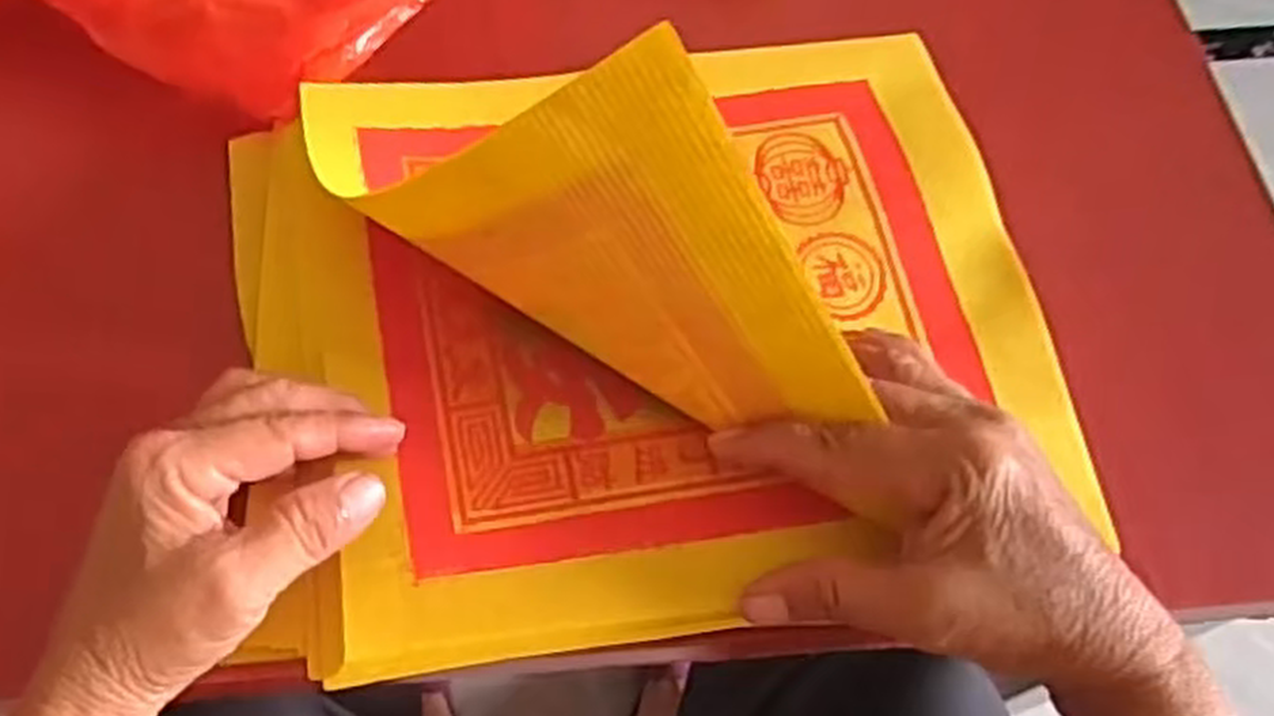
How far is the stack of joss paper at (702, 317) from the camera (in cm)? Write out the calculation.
Edges: (248, 357), (1058, 357)
True size ≈ 25.9 cm
Size in pixels = 1058 - 248 = 810 px
Focal length ≈ 1030 px
Depth = focal length × true size / size in pixels = 1030 × 25.9 / 810 = 32.9 cm
